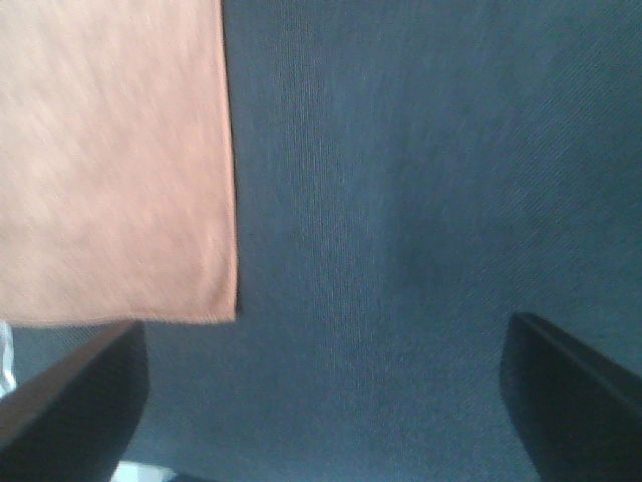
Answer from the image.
[request] What's the camera's distance to the spot at pixel <536, 94>? No need to be exact. Answer in a sentence.
[reply] The z-distance from the camera to the spot at pixel <536, 94> is 0.25 m.
[request] How far off is the spot at <110, 162> from whoever took this picture? No need to be exact. Answer in a sentence.
[reply] In this image, the depth of the spot at <110, 162> is roughly 0.31 m.
[request] How far is it from the spot at <110, 162> over to the spot at pixel <589, 256>? No need to be exact. Answer in a sentence.
[reply] The straight-line distance between the spot at <110, 162> and the spot at pixel <589, 256> is 0.27 m.
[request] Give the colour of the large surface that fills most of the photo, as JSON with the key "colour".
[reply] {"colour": "dark blue"}
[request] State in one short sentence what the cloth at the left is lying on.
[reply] The cloth is lying on a dark, textured, fabric-like surface.
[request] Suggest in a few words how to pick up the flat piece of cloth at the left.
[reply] Pinch a corner and lift gently.
[request] Measure how far the spot at pixel <17, 169> and the spot at pixel <437, 111> are from each other. No need to be exact. Answer in a sentence.
[reply] In the real scene, the spot at pixel <17, 169> and the spot at pixel <437, 111> are separated by 0.26 m, point to point.
